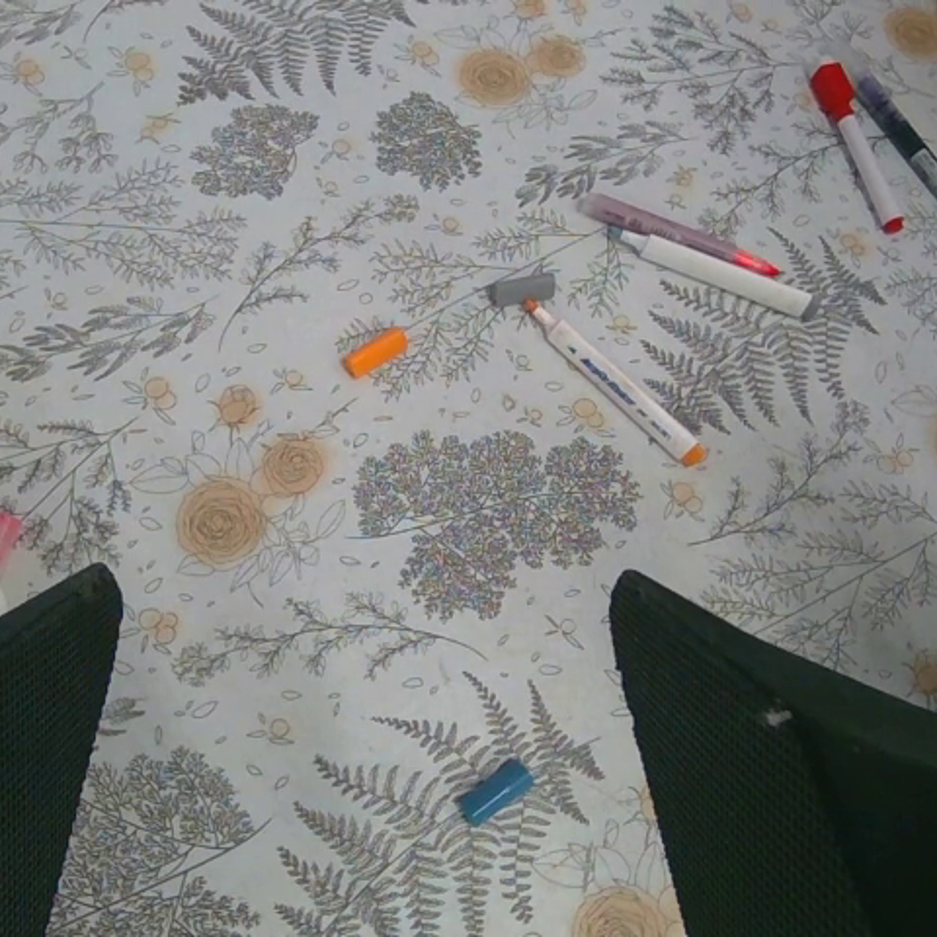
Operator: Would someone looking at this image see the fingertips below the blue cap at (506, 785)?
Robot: No.
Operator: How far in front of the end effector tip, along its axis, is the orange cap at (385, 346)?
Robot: About 8.6 inches.
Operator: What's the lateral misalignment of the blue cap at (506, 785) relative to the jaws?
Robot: 2.1 inches to the right.
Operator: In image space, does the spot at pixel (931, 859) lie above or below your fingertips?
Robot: Below.
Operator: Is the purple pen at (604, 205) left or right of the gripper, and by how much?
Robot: 4.6 inches to the right.
